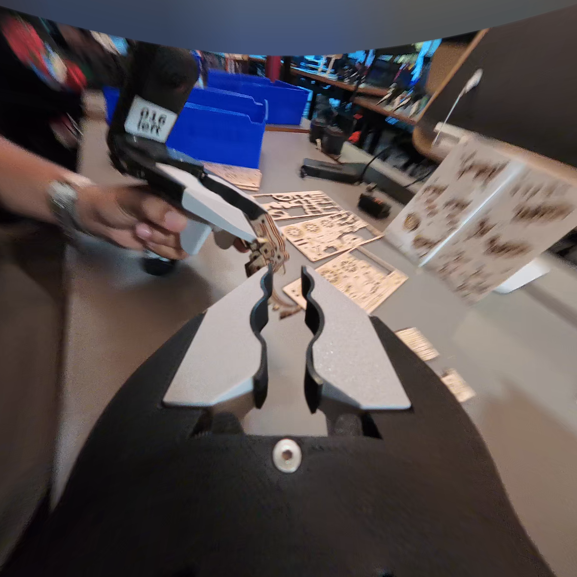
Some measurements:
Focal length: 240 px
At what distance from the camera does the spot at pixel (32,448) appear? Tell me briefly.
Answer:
From where the picture was taken, the spot at pixel (32,448) is about 151 mm away.
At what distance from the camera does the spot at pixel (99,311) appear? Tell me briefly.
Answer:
From where the picture was taken, the spot at pixel (99,311) is about 228 mm away.
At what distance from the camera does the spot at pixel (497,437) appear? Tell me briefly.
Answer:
From where the picture was taken, the spot at pixel (497,437) is about 210 mm away.
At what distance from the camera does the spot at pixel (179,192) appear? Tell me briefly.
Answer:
From where the picture was taken, the spot at pixel (179,192) is about 181 mm away.
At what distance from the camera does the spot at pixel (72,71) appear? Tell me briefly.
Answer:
From where the picture was taken, the spot at pixel (72,71) is about 709 mm away.
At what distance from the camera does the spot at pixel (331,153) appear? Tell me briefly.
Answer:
From where the picture was taken, the spot at pixel (331,153) is about 733 mm away.
